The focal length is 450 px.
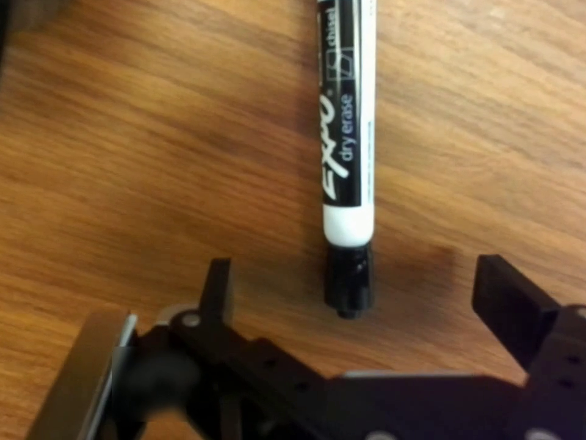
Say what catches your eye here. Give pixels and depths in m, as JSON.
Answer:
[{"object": "counter", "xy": [161, 184], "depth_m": 0.177}, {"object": "marker", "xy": [350, 140], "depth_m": 0.159}]

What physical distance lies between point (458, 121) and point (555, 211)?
0.06 meters

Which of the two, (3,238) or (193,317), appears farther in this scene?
(3,238)

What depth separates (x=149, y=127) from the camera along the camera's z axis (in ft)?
0.56

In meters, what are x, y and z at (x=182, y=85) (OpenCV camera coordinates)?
(-0.042, -0.051, 0.168)

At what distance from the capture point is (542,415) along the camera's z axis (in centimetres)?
7.8

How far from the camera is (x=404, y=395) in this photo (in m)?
0.09

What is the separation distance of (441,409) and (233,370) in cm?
4.2

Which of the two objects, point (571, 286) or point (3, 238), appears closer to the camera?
point (3, 238)

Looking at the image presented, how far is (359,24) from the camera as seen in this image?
0.489 ft

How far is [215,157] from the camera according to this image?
176 mm

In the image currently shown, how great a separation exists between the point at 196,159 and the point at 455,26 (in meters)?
0.11

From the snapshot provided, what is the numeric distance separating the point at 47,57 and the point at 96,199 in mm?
55

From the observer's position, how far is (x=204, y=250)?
0.609 feet

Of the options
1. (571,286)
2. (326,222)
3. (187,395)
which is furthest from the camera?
(571,286)

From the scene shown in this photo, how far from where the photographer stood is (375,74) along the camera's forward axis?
0.17 m

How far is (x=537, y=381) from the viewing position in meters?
0.09

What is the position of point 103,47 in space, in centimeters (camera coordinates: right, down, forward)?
(-7.0, -6.3, 16.3)
